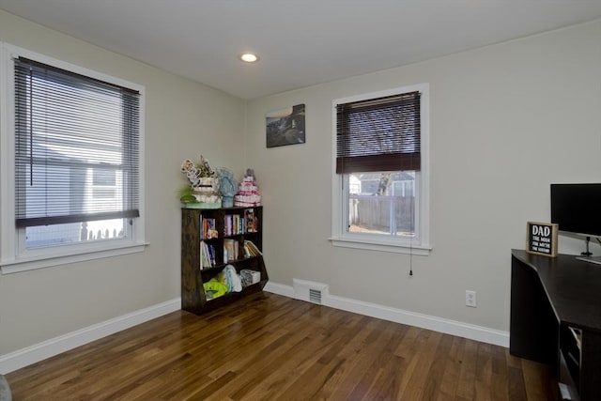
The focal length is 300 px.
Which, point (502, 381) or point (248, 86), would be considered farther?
point (248, 86)

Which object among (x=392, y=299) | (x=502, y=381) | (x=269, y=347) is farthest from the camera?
(x=392, y=299)

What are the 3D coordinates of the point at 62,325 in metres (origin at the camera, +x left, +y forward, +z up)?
(1.88, 2.39, -0.98)

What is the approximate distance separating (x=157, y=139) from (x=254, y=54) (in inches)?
50.3

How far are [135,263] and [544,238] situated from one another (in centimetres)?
342

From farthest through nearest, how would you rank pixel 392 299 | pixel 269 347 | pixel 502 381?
pixel 392 299 → pixel 269 347 → pixel 502 381

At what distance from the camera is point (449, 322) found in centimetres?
272

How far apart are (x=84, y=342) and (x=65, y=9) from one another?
250 cm

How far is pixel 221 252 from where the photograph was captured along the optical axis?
3.38 metres

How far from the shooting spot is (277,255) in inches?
150

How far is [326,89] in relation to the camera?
3.38 meters

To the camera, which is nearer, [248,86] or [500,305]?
[500,305]

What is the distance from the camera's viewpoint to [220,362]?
2229mm

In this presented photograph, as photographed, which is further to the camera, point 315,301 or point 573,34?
point 315,301

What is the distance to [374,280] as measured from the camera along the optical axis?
10.2ft

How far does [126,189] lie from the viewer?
111 inches

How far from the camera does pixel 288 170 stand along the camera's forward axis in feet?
12.1

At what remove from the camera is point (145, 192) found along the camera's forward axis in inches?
116

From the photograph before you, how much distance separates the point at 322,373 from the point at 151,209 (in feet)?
7.11

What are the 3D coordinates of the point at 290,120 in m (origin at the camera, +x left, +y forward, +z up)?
(0.12, 3.63, 0.96)

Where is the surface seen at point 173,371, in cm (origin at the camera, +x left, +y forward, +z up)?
(89, 212, -120)

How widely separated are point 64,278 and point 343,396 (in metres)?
2.28

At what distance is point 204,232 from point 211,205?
0.98 ft
